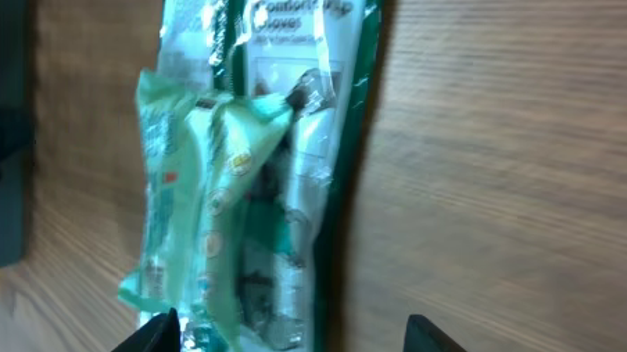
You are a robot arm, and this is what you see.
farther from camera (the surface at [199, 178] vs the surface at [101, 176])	the surface at [101, 176]
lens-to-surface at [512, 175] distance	15.5 cm
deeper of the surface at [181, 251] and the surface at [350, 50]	the surface at [181, 251]
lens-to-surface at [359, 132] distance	18.9 cm
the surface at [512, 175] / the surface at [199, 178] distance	12.4 cm
